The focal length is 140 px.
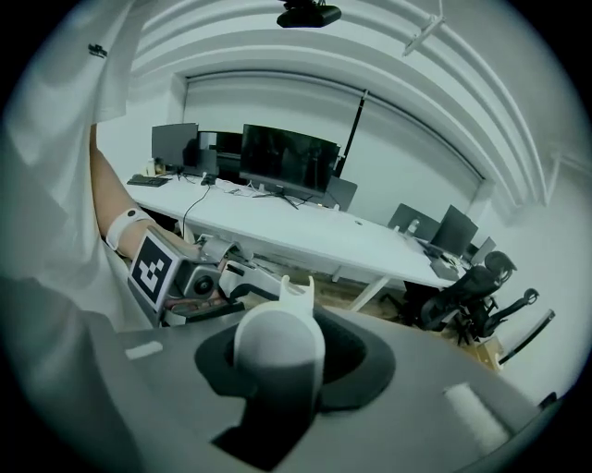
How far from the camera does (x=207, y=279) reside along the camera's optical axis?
0.107 m

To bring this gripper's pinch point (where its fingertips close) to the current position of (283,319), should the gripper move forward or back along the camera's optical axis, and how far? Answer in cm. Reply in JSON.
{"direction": "back", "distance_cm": 2.8}

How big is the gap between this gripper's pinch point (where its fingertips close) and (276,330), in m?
0.031

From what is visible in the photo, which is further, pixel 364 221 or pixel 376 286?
pixel 364 221

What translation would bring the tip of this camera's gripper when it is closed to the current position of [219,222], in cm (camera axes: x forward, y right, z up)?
(50.7, -35.3, 12.6)

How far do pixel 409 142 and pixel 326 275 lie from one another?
1601 mm

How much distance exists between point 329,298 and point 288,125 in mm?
1657

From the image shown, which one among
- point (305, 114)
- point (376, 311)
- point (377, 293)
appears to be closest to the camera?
point (305, 114)

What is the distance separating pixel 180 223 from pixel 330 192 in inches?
39.70

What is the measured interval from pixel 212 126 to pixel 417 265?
210.7 centimetres

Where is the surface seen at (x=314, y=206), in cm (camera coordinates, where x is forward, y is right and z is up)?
(105.1, 14.2, 24.0)

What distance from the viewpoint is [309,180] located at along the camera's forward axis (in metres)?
0.879

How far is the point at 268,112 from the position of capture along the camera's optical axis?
0.964 meters

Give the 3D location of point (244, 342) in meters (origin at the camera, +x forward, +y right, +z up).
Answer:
(0.069, -0.030, -0.062)

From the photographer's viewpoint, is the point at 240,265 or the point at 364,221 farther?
the point at 364,221

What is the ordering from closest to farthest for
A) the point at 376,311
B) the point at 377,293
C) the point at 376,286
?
the point at 376,286 < the point at 376,311 < the point at 377,293

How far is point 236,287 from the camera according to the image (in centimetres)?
14.9

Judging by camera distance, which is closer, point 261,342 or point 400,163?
point 261,342

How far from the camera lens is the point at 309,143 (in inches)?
29.29

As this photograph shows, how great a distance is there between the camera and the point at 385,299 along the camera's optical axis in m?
1.406

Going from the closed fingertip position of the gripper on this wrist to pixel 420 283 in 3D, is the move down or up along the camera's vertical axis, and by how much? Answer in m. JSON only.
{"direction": "down", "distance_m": 0.233}

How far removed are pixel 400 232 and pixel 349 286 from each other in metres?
0.799

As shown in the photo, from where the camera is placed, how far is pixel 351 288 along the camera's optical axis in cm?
146.5

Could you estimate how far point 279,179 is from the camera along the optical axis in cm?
89.9

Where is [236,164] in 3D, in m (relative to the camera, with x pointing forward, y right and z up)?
(1.231, -0.585, 0.721)

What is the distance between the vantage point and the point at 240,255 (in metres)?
0.189

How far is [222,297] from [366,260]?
67.1 cm
